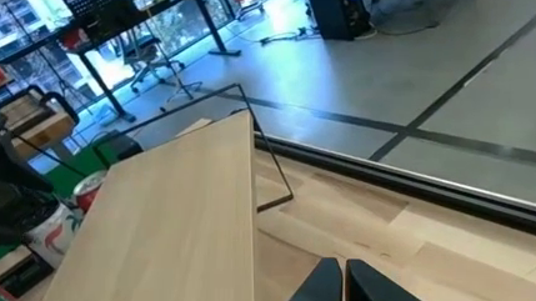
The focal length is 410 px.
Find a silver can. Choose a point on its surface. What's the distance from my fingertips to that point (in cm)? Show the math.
Where the fingertips would meet: at (349, 278), depth ≈ 10.9 cm
Silver can: at (51, 236), depth ≈ 41.6 cm
Ahead = object depth - fingertip depth = 41.6 - 10.9 = 30.7 cm
Right of the fingertips ≈ -27.7 cm
Down from the fingertips ≈ 1.0 cm
Distance = √(ahead² + right² + down²) = √(30.7² + (-27.7)² + 1.0²) = 41.4 cm
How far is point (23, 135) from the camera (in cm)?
102.8
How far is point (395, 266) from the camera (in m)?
0.408
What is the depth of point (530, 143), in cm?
166.5
